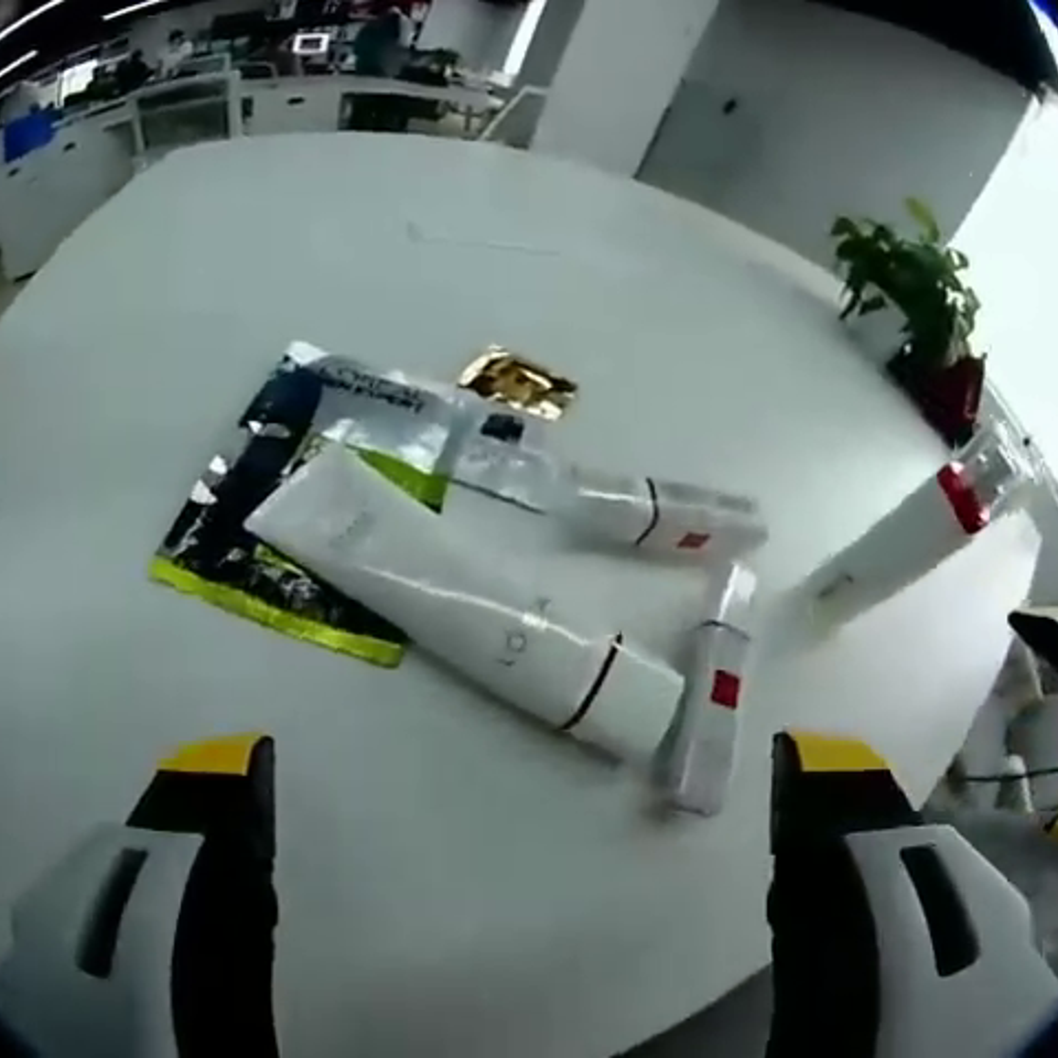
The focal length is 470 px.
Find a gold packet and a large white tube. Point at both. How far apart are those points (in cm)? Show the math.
Gold packet: at (514, 384), depth ≈ 27.7 cm
Large white tube: at (468, 609), depth ≈ 16.9 cm
Difference in the image plane ≈ 11.9 cm
Depth difference = 27.7 - 16.9 = 10.8 cm
Total distance = √(difference in the image plane² + depth difference²) = √(11.9² + 10.8²) = 16.1 cm
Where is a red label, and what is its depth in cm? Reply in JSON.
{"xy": [726, 688], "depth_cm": 17.3}
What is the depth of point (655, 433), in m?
0.30
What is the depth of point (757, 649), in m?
0.23
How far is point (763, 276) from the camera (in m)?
0.68
